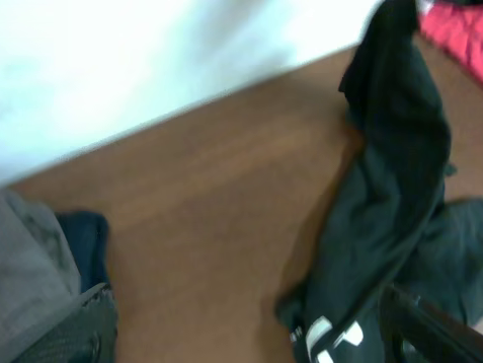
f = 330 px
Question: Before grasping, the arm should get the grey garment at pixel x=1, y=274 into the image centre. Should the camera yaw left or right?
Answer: Left.

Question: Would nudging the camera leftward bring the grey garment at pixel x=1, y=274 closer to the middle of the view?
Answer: Yes.

